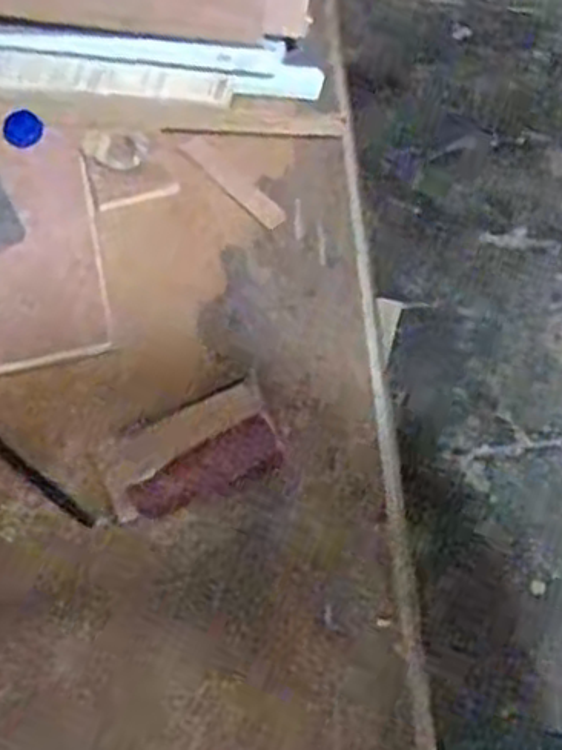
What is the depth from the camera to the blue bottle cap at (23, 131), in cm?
80.0
